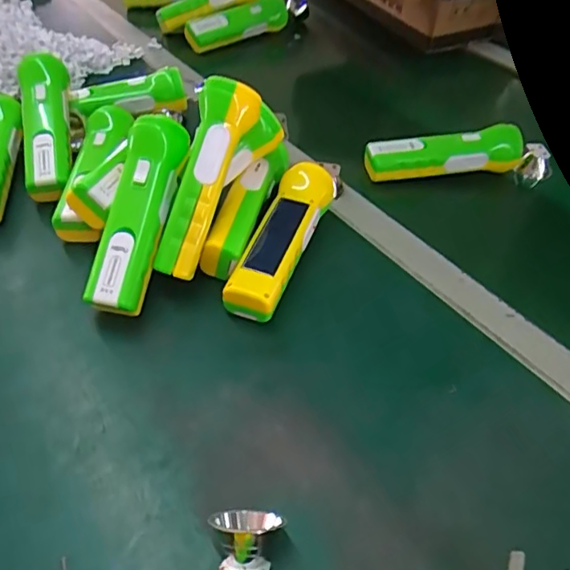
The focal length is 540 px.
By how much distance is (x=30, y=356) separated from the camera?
1.357 feet

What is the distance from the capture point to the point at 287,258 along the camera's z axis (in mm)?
446

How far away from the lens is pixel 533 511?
34.1 cm

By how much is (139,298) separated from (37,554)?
18.4 cm

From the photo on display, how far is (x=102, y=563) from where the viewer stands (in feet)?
1.030

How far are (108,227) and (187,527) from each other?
0.235m

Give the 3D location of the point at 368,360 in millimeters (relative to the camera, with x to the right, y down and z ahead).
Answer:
(64, 57, 416)

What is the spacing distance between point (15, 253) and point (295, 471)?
0.316m

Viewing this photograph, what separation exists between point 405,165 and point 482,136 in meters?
0.093

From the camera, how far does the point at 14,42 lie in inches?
26.36

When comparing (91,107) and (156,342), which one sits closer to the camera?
(156,342)

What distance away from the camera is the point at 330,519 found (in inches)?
13.17

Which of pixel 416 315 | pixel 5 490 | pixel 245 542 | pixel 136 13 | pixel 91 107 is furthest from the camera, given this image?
pixel 136 13

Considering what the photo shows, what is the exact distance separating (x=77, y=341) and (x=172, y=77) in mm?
346

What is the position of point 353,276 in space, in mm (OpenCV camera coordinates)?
(61, -8, 485)

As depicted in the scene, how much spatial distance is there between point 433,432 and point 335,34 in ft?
2.769

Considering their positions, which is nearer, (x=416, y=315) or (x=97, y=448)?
(x=97, y=448)

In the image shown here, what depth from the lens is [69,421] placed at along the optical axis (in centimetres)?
37.4

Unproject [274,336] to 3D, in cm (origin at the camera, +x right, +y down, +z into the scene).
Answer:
(-0.9, 4.1, 43.3)

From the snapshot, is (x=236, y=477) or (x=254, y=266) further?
(x=254, y=266)

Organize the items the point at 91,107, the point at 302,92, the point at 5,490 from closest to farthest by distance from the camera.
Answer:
the point at 5,490 < the point at 91,107 < the point at 302,92

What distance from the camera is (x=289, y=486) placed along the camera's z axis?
34.7cm

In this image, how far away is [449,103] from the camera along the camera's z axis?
0.938 meters
